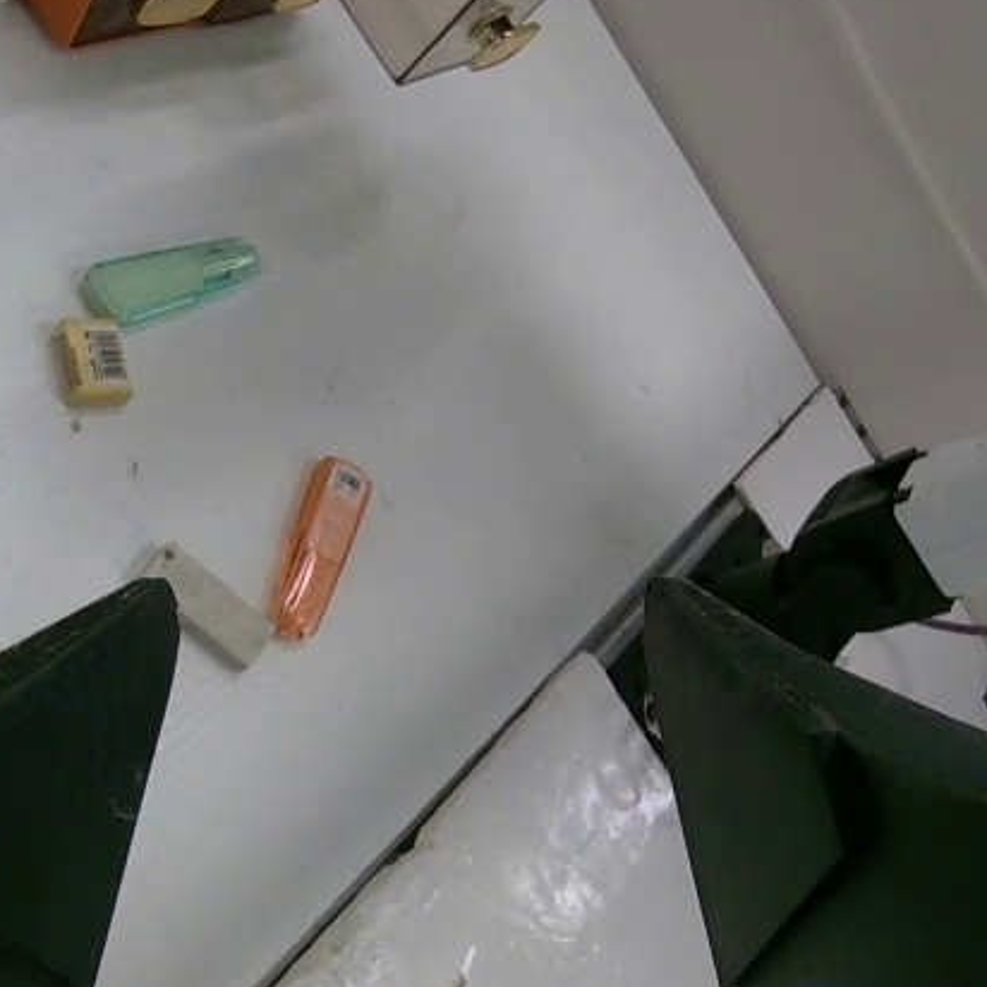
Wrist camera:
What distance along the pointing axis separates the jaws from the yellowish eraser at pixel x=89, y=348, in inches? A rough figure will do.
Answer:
7 in
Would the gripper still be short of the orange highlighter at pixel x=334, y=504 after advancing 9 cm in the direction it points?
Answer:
Yes
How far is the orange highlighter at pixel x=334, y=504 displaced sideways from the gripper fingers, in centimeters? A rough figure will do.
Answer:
Left 4 cm
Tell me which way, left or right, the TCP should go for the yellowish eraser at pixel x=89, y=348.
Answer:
Left
